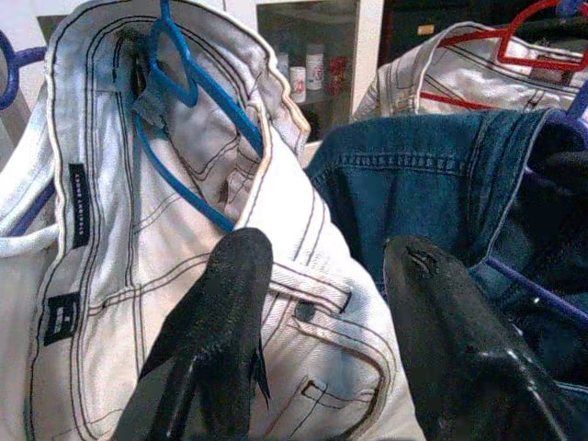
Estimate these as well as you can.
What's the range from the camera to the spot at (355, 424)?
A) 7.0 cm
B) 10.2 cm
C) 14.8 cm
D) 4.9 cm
C)
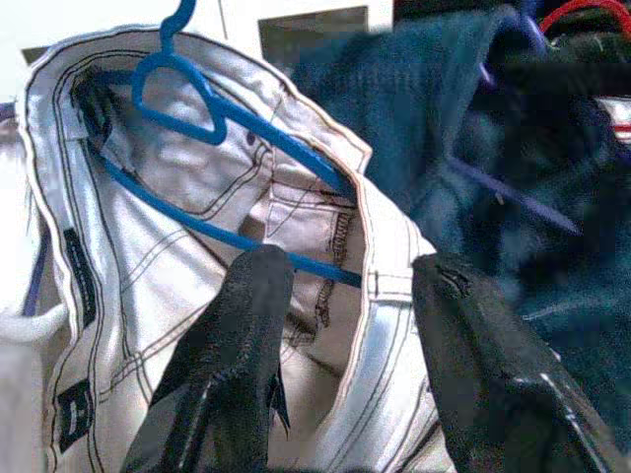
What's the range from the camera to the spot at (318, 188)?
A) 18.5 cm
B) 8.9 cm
A)
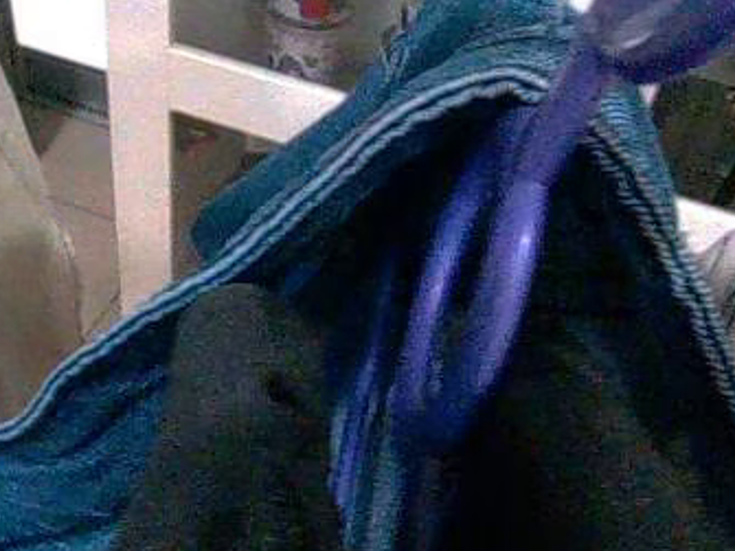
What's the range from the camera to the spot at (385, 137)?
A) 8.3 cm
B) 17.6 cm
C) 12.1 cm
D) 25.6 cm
A)
